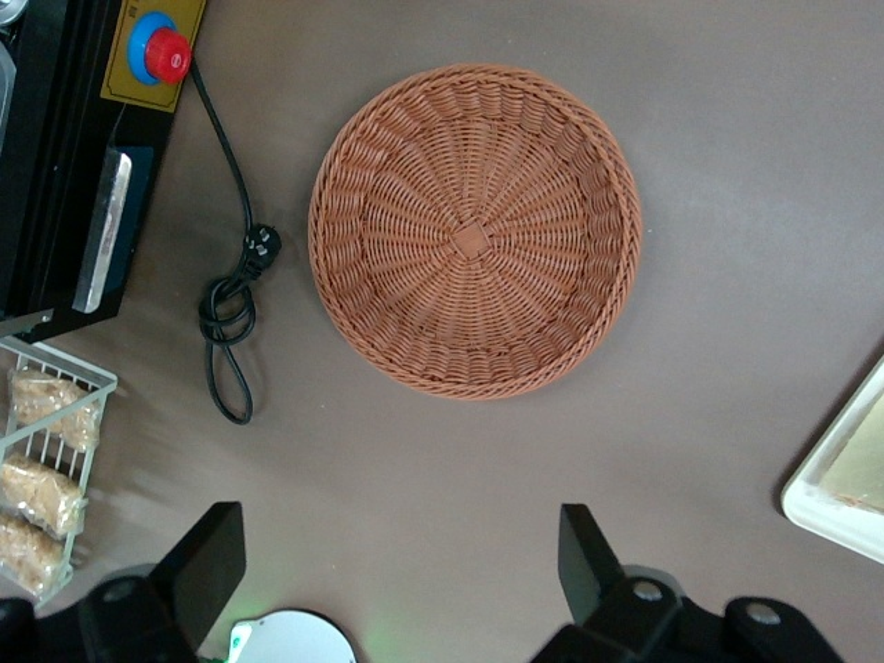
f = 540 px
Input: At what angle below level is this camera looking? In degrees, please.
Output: Roughly 73 deg
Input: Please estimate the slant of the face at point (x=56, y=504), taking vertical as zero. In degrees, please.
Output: Roughly 76 deg
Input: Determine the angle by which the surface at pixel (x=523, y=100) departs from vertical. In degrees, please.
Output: Roughly 34 deg
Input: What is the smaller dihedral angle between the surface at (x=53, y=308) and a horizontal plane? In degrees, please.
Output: Roughly 90 deg
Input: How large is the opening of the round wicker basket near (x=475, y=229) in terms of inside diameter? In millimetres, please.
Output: Roughly 274 mm
